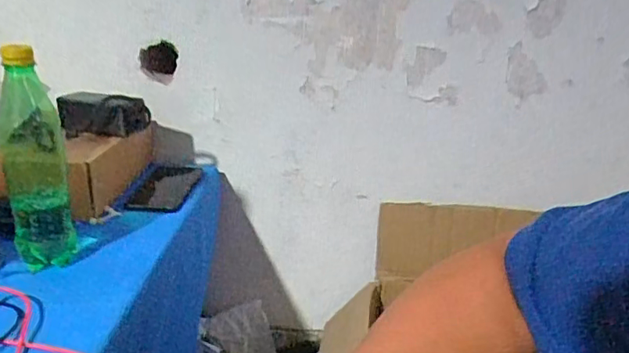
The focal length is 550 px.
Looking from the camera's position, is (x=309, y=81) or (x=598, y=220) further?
(x=309, y=81)

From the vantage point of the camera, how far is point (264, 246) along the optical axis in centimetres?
102.5

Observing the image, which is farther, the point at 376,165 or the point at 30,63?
the point at 376,165

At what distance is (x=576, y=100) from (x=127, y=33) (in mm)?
745

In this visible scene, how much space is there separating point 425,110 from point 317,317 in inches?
18.16

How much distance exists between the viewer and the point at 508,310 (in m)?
0.349

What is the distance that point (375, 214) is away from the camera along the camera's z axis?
1.002 metres

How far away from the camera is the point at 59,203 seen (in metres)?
0.615

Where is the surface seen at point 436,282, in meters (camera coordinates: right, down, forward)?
(0.081, 0.070, 0.359)

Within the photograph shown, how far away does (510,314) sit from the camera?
349mm

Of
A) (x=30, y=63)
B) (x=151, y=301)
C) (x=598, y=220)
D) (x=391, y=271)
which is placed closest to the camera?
(x=598, y=220)

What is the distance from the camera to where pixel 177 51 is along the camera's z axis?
93.1 centimetres

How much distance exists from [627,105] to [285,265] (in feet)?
2.178

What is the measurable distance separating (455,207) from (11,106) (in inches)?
27.01

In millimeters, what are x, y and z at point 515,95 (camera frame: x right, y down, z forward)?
(325, -132, 882)

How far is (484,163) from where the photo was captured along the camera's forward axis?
92.7cm

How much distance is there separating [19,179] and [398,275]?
62.9cm

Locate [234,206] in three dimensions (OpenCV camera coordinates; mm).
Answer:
(-144, 54, 997)

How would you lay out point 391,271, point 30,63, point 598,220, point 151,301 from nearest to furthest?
point 598,220 → point 30,63 → point 151,301 → point 391,271

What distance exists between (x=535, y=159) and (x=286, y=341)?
57.5cm

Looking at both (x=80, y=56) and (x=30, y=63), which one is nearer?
(x=30, y=63)

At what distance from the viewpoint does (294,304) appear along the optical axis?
3.498ft

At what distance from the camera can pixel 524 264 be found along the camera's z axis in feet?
1.117
